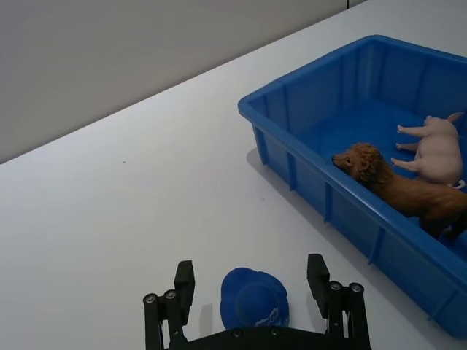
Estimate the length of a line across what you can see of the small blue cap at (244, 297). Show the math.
Actual size ~ 4.2 cm
Edges: (220, 299), (287, 295)
Size in the image = sqrt((287 - 220)**2 + (299 - 295)**2) = 67 px
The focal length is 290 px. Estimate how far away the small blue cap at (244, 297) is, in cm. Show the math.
Depth = focal length * actual size / size in the image = 290 * 4.2 / 67 = 18.2 cm
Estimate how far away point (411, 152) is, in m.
0.266
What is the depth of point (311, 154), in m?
0.193
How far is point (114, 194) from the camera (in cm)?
31.5
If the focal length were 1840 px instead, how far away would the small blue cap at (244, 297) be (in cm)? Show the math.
Depth = focal length * actual size / size in the image = 1840 * 4.2 / 67 = 115.3 cm
